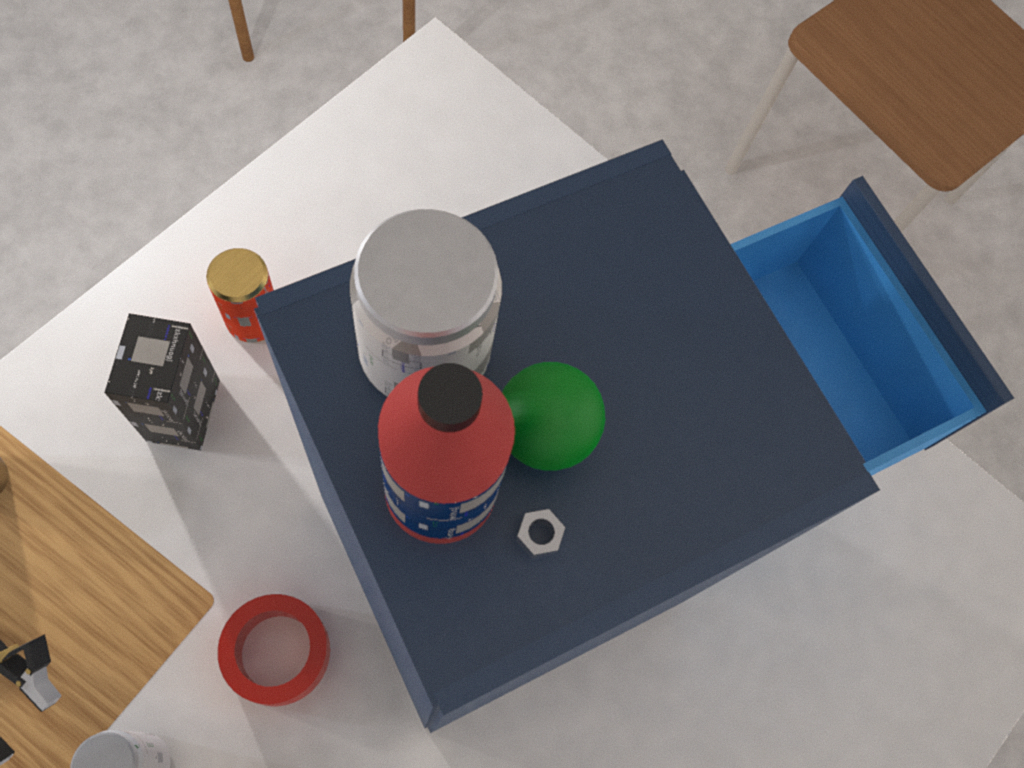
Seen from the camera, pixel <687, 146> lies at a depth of 235.8cm.
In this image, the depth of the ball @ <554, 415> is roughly 57.5cm.
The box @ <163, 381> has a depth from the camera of 98.5cm.
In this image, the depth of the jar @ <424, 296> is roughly 54.1cm.
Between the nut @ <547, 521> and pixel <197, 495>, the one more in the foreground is the nut @ <547, 521>.
